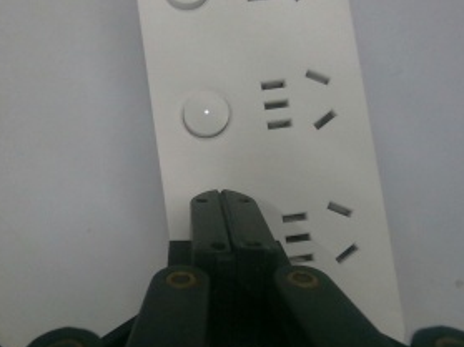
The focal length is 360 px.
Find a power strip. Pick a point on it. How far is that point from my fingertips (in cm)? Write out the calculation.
Where the fingertips would meet: pixel (209, 218), depth ~ 11.2 cm
Power strip: pixel (260, 107), depth ~ 11.1 cm
Ahead = object depth - fingertip depth = 11.1 - 11.2 = -0.1 cm
Right of the fingertips ~ 1.6 cm
Down from the fingertips ~ -3.4 cm
Straight-line distance = sqrt(ahead**2 + right**2 + down**2) = sqrt((-0.1)**2 + 1.6**2 + (-3.4)**2) = 3.8 cm
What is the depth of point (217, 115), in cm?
11.0
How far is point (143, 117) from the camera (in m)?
0.144
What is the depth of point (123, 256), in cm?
14.1
